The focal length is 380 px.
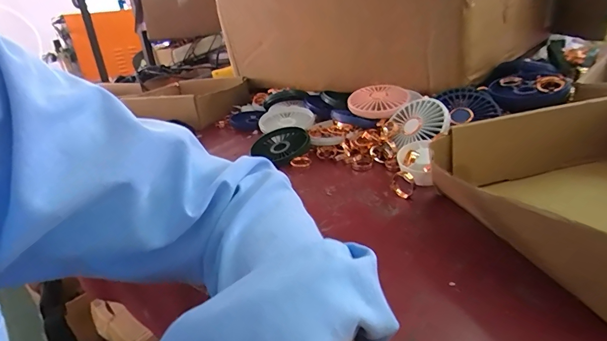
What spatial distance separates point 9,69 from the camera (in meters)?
0.190

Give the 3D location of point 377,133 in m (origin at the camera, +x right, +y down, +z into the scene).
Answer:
(0.101, -0.051, 0.520)

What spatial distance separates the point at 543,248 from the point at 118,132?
0.272 meters

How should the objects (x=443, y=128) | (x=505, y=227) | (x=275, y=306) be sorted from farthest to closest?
(x=443, y=128)
(x=505, y=227)
(x=275, y=306)

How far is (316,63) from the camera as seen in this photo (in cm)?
76.0

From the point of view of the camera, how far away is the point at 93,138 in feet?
0.720

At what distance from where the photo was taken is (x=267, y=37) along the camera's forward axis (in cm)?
80.2

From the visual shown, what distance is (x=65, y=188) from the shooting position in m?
0.202

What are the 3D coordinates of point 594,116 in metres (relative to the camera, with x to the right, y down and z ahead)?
(0.283, -0.052, 0.370)

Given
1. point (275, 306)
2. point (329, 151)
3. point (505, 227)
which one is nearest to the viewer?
point (275, 306)

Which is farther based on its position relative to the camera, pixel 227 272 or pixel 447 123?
pixel 447 123

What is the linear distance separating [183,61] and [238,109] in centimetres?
51.8

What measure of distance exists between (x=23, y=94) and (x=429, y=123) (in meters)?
0.422

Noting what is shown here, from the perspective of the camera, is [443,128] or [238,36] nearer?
[443,128]

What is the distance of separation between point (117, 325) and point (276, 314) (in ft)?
3.188

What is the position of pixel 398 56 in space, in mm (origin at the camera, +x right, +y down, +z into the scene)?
(154, -185, 615)

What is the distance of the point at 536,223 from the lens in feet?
0.774

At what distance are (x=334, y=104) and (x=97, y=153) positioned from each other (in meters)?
0.468

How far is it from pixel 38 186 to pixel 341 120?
1.378 ft

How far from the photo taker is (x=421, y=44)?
22.61 inches

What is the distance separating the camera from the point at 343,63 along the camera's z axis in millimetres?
711

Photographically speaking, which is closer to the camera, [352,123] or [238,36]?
[352,123]

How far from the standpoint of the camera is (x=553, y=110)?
0.385 meters
